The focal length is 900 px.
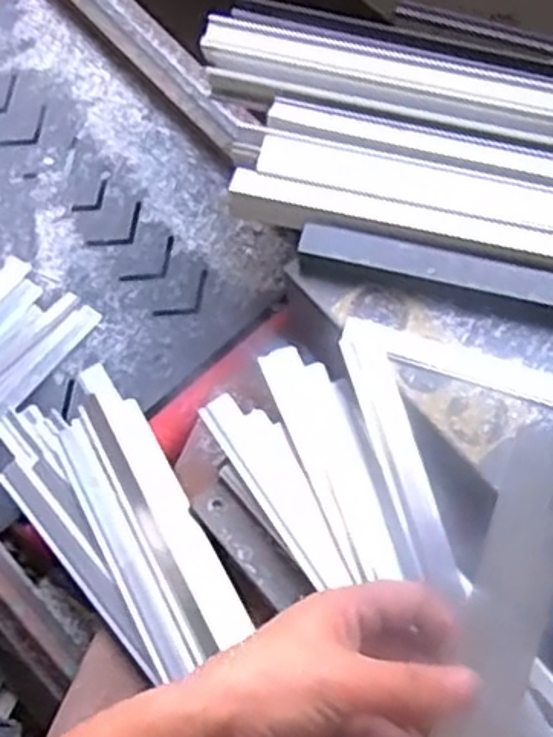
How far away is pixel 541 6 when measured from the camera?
1.104 m

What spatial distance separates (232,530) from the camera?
612 mm

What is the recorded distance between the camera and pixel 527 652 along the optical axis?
37.9 centimetres

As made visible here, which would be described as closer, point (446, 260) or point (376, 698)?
point (376, 698)

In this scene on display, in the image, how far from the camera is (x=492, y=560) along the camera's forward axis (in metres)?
0.395

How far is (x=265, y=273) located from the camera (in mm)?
756

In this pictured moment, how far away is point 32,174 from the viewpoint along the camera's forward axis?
80.1cm

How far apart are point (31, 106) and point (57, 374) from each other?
254mm

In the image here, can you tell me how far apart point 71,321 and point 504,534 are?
1.495ft

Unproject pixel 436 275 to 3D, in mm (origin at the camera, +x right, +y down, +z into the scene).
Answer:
(105, -61, 590)

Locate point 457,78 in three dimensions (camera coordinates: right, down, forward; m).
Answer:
(0.133, -0.211, 0.669)

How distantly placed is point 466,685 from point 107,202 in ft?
1.791

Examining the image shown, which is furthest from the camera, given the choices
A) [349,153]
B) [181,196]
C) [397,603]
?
[181,196]

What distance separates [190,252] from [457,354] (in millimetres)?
271

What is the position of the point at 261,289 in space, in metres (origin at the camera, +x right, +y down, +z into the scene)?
(-0.011, -0.064, 0.749)

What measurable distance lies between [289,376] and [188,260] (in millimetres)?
189

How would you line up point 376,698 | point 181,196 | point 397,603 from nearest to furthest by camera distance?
point 376,698 < point 397,603 < point 181,196

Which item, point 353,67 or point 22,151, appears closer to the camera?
point 353,67

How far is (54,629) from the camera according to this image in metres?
0.659

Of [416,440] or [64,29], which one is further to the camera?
[64,29]

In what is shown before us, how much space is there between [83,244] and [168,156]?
4.15 inches

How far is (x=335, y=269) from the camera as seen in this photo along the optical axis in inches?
24.42

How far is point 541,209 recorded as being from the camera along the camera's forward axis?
2.035 ft
